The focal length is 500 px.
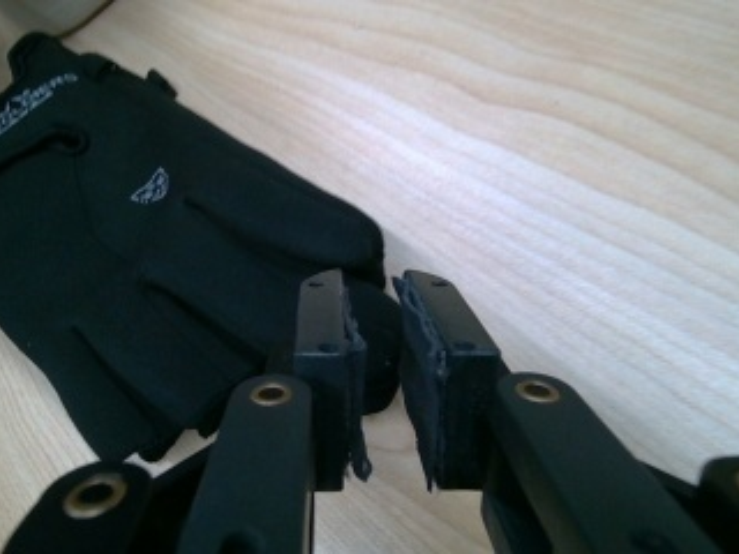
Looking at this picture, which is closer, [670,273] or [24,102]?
[670,273]

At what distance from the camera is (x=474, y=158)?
0.580ft

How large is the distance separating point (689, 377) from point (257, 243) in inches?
5.03

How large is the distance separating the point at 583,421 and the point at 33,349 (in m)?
0.166

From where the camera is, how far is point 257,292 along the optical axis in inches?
6.11

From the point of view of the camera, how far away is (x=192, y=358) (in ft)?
0.476

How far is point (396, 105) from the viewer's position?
193 mm

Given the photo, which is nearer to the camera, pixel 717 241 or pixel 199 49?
pixel 717 241

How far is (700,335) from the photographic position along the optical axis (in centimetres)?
14.0

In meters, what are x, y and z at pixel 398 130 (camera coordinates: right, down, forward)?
(0.010, -0.055, 0.188)

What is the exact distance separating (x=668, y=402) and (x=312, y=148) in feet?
0.460

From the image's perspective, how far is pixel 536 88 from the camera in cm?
18.4

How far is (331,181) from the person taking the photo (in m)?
0.184

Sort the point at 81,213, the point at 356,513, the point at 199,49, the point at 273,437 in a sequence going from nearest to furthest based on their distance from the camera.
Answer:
the point at 273,437, the point at 356,513, the point at 81,213, the point at 199,49

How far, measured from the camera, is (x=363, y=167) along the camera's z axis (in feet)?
0.604

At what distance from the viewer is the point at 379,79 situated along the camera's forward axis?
200 millimetres

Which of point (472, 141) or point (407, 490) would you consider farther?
point (472, 141)

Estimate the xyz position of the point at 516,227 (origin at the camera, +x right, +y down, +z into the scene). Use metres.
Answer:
(0.046, -0.016, 0.163)

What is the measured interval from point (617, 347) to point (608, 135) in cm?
7.2

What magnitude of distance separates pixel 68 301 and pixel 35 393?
0.126 ft

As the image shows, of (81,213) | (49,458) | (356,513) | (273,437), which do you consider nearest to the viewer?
(273,437)

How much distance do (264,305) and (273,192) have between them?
0.134 feet

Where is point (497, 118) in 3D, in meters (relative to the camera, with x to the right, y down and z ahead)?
(0.045, -0.056, 0.182)
